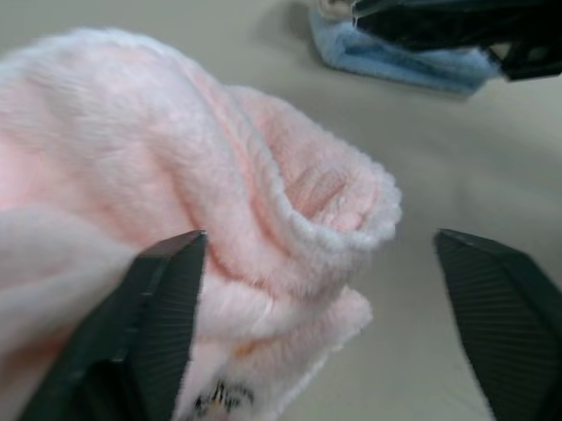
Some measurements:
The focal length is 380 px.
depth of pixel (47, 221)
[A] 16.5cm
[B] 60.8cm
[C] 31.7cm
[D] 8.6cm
D

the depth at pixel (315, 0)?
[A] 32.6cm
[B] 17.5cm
A

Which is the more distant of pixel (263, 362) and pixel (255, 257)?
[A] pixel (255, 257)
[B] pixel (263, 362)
B

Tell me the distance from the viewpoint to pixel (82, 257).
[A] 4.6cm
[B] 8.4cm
B

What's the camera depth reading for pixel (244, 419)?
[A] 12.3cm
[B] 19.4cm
A

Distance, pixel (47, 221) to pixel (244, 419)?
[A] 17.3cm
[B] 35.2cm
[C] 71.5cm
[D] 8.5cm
D

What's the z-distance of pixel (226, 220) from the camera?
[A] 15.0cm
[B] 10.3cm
B

